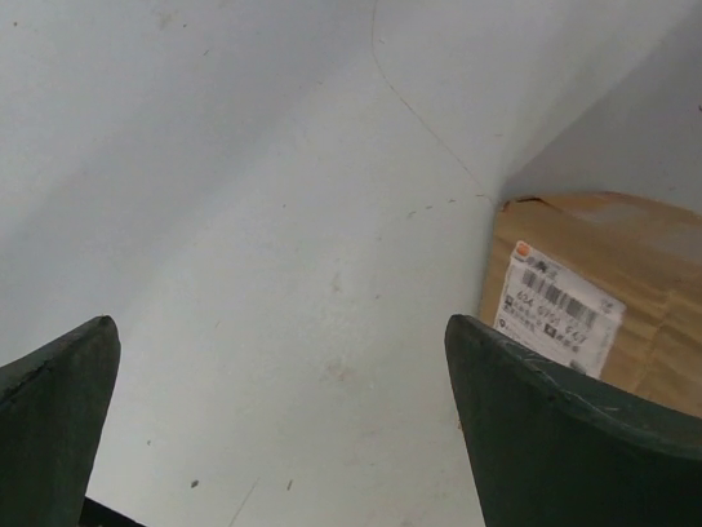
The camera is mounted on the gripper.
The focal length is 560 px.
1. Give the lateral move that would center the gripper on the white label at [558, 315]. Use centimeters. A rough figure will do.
14 centimeters right, roughly.
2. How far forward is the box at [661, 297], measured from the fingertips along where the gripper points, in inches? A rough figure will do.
Around 2 inches forward.
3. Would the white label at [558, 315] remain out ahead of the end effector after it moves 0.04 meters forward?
yep
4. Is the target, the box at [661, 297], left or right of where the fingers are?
The answer is right.
